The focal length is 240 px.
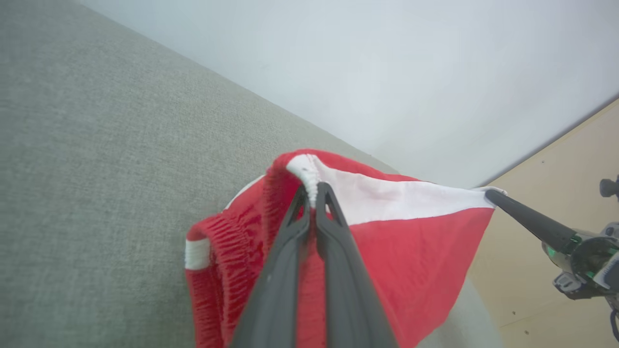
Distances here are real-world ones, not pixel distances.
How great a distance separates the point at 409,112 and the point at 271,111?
49.7cm

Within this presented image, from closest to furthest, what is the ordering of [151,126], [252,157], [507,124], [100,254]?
[100,254] < [151,126] < [252,157] < [507,124]

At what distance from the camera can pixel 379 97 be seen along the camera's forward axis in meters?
0.644

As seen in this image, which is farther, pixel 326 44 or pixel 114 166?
pixel 326 44

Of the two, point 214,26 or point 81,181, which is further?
point 214,26

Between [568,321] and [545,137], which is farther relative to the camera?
[545,137]

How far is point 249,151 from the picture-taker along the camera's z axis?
0.256 meters

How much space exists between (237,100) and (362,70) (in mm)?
378

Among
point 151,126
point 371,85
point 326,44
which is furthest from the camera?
point 371,85

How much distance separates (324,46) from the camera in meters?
0.511

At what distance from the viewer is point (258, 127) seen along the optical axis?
30.8 centimetres

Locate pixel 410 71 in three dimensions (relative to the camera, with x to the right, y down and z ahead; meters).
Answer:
(0.261, -0.297, 0.608)

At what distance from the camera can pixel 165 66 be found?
0.256 metres

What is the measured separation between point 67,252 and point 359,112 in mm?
659

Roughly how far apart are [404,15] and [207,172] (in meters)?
0.557

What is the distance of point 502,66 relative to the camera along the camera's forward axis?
2.120ft

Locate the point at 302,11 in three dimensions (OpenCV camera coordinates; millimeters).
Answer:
(-17, -339, 451)

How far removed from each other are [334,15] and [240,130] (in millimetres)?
372

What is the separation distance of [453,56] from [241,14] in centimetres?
53.1

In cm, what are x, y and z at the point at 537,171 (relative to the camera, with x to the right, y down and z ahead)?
(89.7, -5.2, 89.6)

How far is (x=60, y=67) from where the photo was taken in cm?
16.2

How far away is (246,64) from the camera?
0.496 metres

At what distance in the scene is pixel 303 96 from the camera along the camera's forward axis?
589 millimetres
